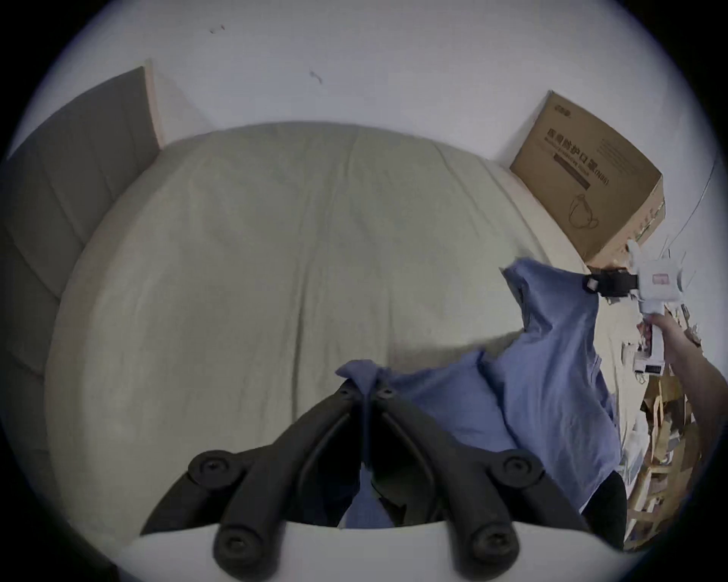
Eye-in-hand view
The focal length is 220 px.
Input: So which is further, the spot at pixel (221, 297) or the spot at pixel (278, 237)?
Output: the spot at pixel (278, 237)
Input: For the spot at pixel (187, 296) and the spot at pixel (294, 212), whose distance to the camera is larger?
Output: the spot at pixel (294, 212)
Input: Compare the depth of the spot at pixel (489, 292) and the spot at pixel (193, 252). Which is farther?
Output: the spot at pixel (489, 292)
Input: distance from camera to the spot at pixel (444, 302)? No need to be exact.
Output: 27 centimetres
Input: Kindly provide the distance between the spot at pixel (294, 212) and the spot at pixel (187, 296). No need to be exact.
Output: 19 centimetres
